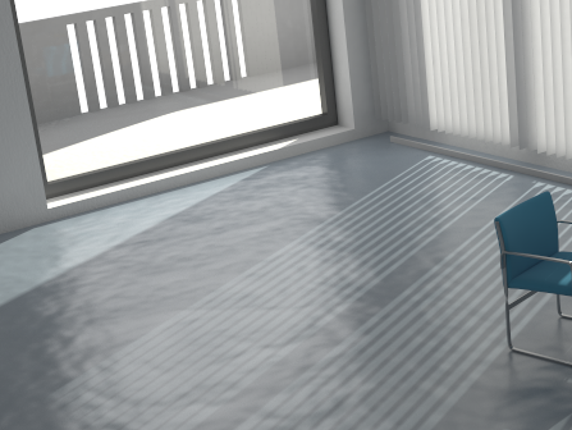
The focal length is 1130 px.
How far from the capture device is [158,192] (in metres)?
9.50

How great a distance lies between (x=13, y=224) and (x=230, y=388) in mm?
3736

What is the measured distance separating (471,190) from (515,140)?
0.70 meters

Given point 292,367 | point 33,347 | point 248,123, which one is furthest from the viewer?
point 248,123

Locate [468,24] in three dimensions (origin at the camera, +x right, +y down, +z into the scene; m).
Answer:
(1.47, -1.52, 9.14)

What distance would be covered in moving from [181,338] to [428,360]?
4.83ft

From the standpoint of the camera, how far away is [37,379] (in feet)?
20.1

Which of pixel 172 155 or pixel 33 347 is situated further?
pixel 172 155

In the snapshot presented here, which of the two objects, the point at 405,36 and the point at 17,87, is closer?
the point at 17,87

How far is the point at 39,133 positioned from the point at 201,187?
140 centimetres

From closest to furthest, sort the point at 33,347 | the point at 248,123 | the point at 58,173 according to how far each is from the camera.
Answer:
the point at 33,347 < the point at 58,173 < the point at 248,123

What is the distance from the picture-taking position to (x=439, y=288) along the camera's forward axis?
22.1ft

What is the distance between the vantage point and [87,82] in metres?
9.34

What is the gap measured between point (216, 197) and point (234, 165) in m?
0.76

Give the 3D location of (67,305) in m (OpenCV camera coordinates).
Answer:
(-1.39, 0.57, 7.18)

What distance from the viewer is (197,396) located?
573cm

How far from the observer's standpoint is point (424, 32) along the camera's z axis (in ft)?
31.3

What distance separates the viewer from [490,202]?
8212 millimetres

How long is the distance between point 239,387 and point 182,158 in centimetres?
436

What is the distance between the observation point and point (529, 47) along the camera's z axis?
8585 millimetres

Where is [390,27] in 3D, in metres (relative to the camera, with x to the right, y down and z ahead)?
(0.92, -1.64, 9.97)

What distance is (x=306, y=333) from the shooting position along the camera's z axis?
20.8ft

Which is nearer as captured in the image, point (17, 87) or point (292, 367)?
point (292, 367)
